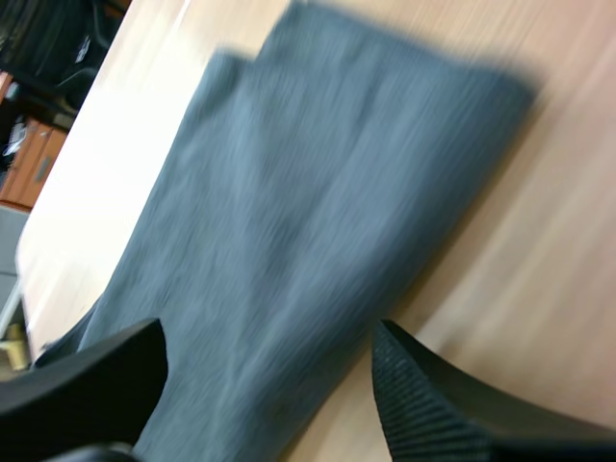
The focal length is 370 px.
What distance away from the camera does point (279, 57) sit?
0.725 ft

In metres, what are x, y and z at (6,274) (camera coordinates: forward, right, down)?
(2.427, -2.010, 0.266)

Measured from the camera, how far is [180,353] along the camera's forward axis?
0.206 m

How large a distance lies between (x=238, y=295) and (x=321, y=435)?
0.075 meters

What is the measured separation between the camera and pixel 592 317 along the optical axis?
10.2cm

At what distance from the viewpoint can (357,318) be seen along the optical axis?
0.466ft

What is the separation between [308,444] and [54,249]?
427mm

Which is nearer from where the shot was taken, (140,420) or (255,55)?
(140,420)

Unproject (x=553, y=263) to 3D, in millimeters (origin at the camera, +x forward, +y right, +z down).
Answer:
(111, 73, 9)

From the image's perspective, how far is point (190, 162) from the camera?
248 mm

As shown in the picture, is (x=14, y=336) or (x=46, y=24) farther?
(x=14, y=336)

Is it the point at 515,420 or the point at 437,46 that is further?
the point at 437,46

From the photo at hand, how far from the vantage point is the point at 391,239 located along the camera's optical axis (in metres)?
0.138

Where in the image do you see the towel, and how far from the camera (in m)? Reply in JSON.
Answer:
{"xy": [318, 192], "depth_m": 0.173}

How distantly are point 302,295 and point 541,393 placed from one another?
88mm

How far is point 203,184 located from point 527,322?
190mm

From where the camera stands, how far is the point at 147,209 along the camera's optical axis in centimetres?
26.4

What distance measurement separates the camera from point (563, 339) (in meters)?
0.104
